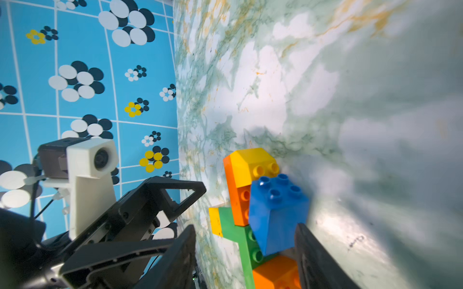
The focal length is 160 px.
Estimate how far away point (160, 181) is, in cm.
22.0
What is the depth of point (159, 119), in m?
0.585
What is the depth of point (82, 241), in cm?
15.1
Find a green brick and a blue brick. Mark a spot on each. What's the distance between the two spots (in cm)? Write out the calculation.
Green brick: at (238, 234), depth ≈ 14.8 cm
Blue brick: at (278, 203), depth ≈ 10.3 cm
Gap across the image ≈ 5.0 cm
Depth gap = 14.8 − 10.3 = 4.5 cm
Distance = √(gap across the image² + depth gap²) = √(5.0² + 4.5²) = 6.7 cm
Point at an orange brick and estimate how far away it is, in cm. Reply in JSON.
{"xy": [240, 195], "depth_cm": 14.5}
